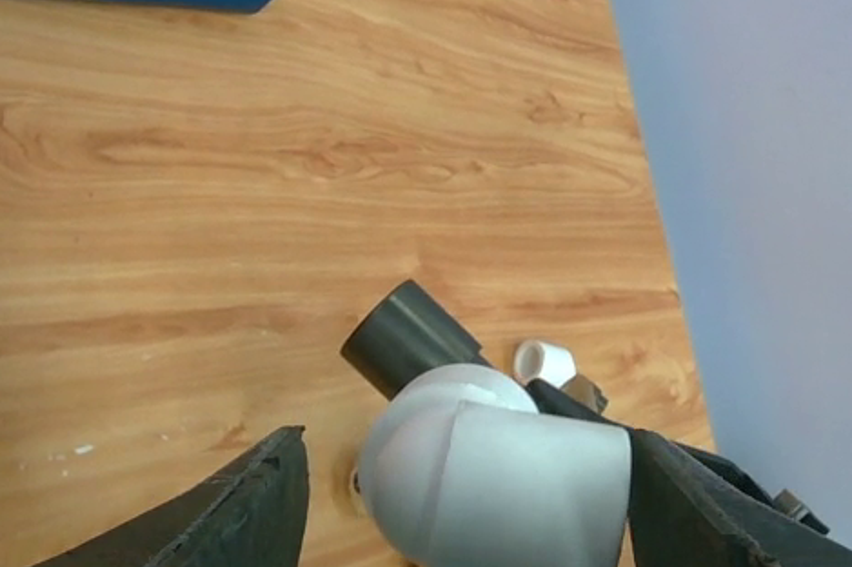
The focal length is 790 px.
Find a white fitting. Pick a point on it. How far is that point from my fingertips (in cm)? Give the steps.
Where the fingertips would meet: at (466, 443), depth ≈ 14.9 cm
White fitting: at (495, 480), depth ≈ 13.8 cm
Ahead = object depth − fingertip depth = 13.8 − 14.9 = -1.1 cm
Right of the fingertips ≈ 0.5 cm
Down from the fingertips ≈ 0.5 cm
Distance = √(ahead² + right² + down²) = √((-1.1)² + 0.5² + 0.5²) = 1.3 cm
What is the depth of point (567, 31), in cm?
73.4
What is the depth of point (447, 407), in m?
0.148
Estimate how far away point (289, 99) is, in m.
0.482
